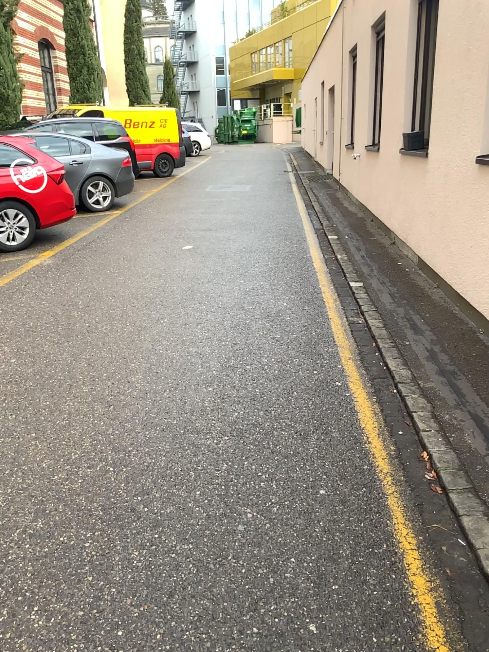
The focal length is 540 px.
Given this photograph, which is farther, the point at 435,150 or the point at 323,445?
the point at 435,150

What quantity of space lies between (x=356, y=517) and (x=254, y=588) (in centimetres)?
56

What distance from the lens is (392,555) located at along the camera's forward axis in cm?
202

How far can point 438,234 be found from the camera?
15.4ft

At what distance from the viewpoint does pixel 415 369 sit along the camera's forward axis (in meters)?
3.44

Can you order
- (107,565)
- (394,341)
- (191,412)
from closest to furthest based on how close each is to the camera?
1. (107,565)
2. (191,412)
3. (394,341)

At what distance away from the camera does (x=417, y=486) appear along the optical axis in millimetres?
2398

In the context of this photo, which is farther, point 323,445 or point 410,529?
point 323,445

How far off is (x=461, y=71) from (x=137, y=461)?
144 inches

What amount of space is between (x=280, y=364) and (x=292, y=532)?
1590 mm

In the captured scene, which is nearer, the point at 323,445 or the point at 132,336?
the point at 323,445

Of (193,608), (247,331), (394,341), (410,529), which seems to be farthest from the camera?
(247,331)

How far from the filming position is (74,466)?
2561mm

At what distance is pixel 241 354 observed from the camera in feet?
12.4

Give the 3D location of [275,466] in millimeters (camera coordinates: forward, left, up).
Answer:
(2559, -149, -695)

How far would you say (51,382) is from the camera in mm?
3391

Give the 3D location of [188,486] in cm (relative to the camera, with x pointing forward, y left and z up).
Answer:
(241, 24, -75)

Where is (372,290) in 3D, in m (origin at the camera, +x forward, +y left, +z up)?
(4.97, -1.18, 0.26)

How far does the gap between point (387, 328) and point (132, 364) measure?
1.91 m

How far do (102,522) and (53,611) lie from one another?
42cm

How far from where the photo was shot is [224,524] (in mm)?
2186

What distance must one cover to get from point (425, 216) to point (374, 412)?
2.52 meters

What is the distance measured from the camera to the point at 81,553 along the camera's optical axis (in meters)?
2.05
